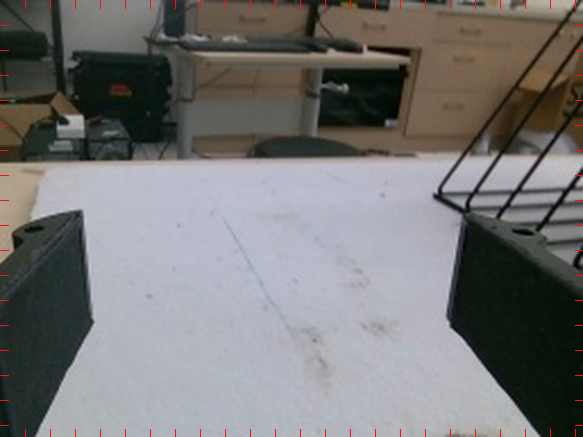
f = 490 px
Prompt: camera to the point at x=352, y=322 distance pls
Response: Estimated at 9.7 in.

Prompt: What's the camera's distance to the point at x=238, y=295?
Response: Somewhere near 10.1 in.

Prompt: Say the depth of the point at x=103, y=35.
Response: The point at x=103, y=35 sits about 111.9 in away.

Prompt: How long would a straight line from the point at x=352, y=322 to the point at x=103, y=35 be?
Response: Around 121.0 in.

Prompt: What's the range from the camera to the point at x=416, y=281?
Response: I'd estimate 11.5 in.

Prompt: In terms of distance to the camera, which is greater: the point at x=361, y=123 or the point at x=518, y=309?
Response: The point at x=361, y=123 is the farther one.

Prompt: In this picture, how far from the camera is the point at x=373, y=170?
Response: The camera is 19.1 in from the point at x=373, y=170.

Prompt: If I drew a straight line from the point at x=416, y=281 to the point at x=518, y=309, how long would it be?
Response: My estimate is 8.1 in.

